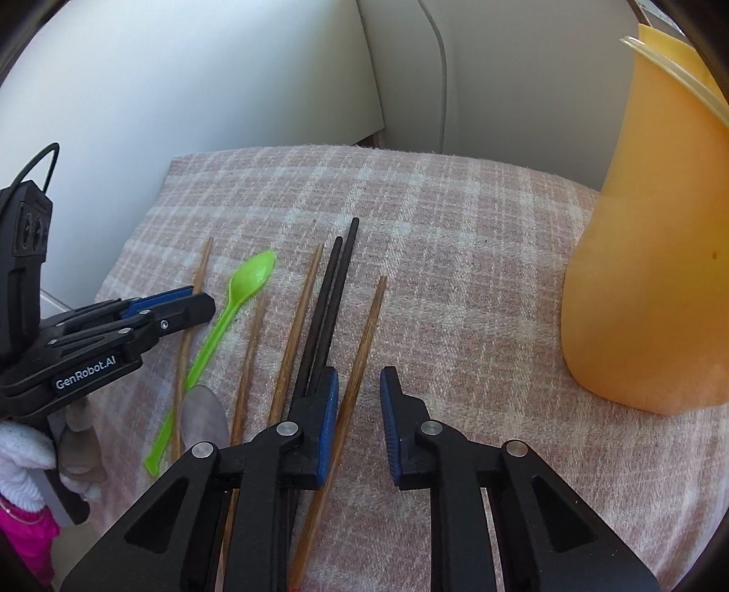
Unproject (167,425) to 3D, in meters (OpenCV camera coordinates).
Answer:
(-0.118, 0.075, 0.131)

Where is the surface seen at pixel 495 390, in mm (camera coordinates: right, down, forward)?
(62, 39, 112)

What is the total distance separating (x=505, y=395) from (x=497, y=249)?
8.0 centimetres

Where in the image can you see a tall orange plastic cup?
(652, 273)

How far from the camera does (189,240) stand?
0.201 m

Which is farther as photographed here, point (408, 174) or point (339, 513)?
point (408, 174)

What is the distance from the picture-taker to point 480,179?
0.168 m

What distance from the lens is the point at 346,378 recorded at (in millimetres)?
129

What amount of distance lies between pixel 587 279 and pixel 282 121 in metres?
0.398

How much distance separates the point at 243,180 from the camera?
21.9 cm

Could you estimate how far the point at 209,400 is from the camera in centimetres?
13.4

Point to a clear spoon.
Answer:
(205,419)

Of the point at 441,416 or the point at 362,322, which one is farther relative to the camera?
the point at 362,322

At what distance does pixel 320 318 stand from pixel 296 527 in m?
0.108

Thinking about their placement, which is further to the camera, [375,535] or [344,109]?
[344,109]

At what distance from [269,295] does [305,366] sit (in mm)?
51

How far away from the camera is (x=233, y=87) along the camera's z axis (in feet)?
0.806

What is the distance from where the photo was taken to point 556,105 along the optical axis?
17.4cm

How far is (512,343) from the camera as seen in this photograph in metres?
0.120
